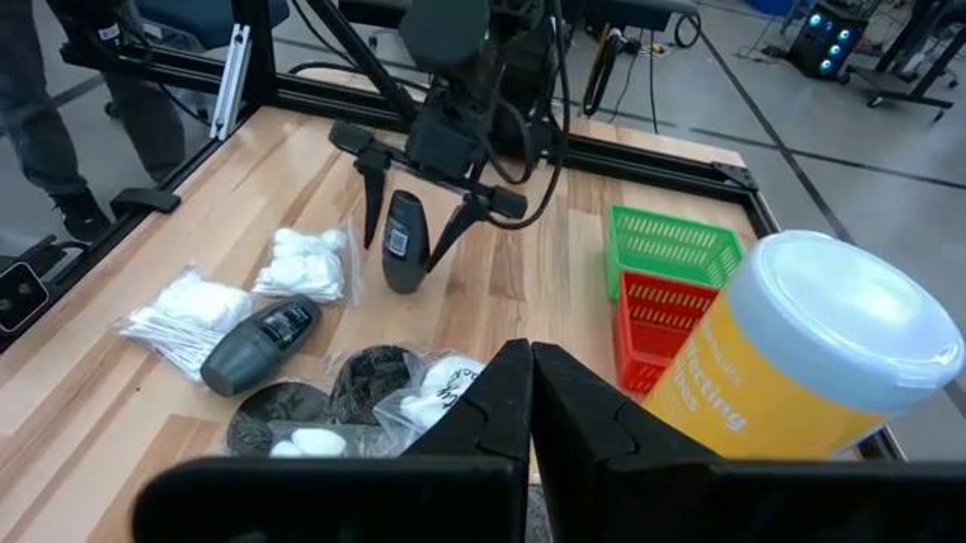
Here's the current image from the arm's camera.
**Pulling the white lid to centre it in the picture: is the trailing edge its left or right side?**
Right.

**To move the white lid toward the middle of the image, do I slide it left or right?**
Left.

